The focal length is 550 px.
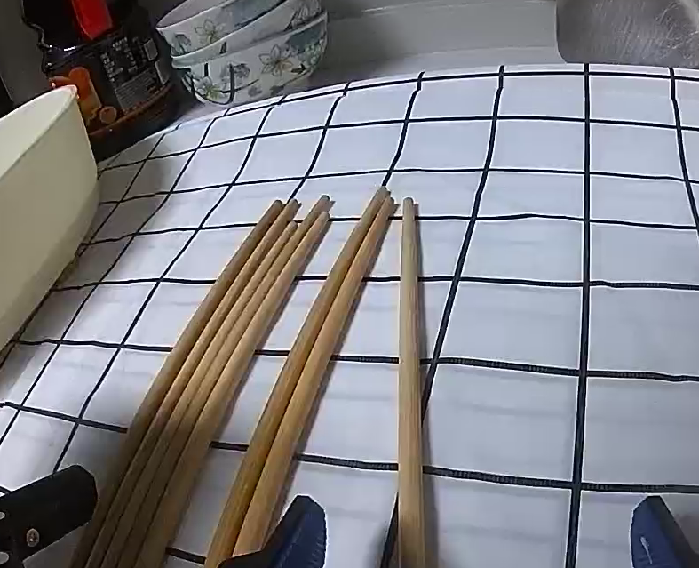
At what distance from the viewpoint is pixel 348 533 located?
13.7 centimetres

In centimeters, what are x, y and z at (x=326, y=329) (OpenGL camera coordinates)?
(-0.8, -1.6, -19.3)

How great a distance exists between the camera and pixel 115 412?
198 mm

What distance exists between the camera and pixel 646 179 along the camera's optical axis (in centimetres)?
21.8

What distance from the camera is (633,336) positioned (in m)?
0.158

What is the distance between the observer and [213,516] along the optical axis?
0.151 metres

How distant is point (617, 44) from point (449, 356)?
0.235m

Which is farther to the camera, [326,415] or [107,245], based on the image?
[107,245]

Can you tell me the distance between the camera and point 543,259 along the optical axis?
19.5 centimetres

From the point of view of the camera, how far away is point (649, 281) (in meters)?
0.172

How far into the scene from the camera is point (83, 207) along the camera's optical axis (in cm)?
30.3

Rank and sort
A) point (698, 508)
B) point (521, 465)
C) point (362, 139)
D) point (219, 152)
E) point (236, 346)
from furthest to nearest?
point (219, 152) → point (362, 139) → point (236, 346) → point (521, 465) → point (698, 508)

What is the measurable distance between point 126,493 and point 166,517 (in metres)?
0.021

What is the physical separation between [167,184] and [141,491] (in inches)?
8.48

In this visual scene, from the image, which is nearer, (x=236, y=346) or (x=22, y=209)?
(x=236, y=346)

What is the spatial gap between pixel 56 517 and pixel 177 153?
10.49 inches

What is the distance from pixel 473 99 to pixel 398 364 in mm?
172

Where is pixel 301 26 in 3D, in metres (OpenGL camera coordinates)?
(-0.040, 0.175, -0.343)

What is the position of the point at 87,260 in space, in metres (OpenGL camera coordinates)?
(-0.156, 0.019, -0.298)

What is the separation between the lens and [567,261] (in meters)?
0.191

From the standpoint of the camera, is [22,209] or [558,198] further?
[22,209]

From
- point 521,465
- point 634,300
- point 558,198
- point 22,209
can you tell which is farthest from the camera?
point 22,209

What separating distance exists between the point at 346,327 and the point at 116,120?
0.330 metres
